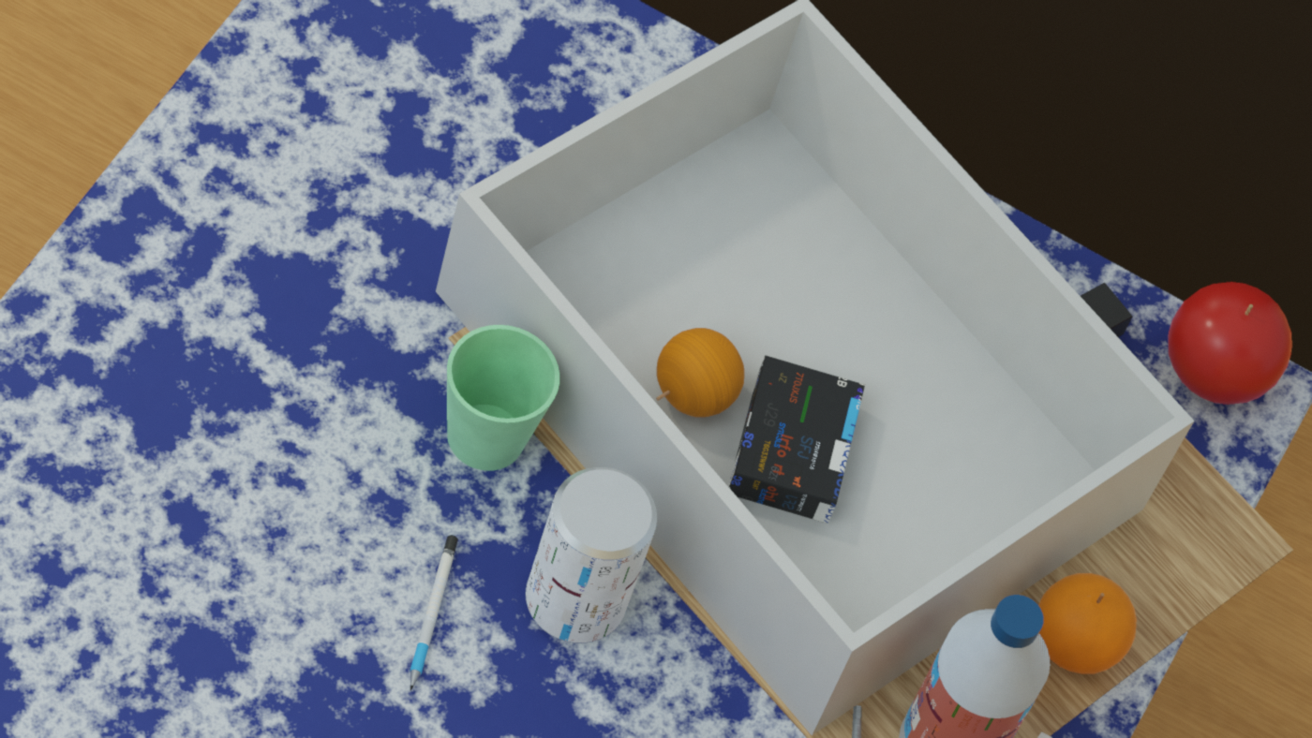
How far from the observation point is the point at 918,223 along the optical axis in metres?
2.694

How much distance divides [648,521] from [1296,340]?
86.6 centimetres

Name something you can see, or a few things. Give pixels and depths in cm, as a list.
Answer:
- bottle (983,675): 241.4 cm
- cup (497,394): 260.4 cm

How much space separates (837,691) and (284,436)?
1.320 feet

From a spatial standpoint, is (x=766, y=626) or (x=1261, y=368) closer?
(x=766, y=626)

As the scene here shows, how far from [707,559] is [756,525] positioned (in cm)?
7.4

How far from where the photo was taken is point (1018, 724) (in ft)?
8.085

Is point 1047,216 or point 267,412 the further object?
point 1047,216

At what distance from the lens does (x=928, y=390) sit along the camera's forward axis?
8.790 ft

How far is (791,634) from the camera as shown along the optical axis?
248.3 centimetres

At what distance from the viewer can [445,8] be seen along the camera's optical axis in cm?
277.9

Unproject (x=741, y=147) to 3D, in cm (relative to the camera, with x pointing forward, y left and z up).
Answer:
(275.6, -6.0, 15.5)

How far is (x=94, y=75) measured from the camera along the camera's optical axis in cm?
344.2

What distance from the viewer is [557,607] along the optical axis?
8.206ft

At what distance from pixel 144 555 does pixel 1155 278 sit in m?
0.997

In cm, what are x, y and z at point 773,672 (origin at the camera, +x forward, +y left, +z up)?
(253.0, -7.6, -19.5)

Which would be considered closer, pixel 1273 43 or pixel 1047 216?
pixel 1273 43

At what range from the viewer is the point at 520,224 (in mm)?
2636
